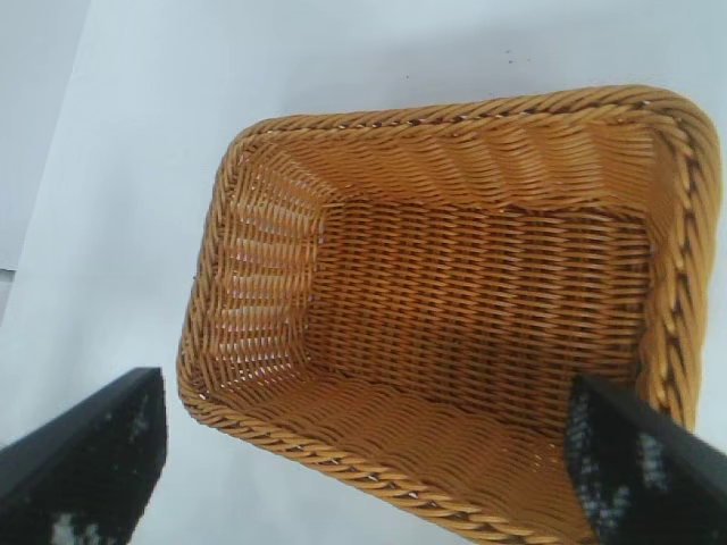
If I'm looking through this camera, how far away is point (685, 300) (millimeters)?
217mm from the camera.
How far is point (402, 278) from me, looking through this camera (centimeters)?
Looks like 37.5cm.
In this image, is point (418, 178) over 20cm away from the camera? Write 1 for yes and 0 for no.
1
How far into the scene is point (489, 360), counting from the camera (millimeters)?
331mm.
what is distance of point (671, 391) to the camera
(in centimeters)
21.4cm, roughly.
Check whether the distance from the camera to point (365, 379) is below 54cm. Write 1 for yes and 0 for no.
1
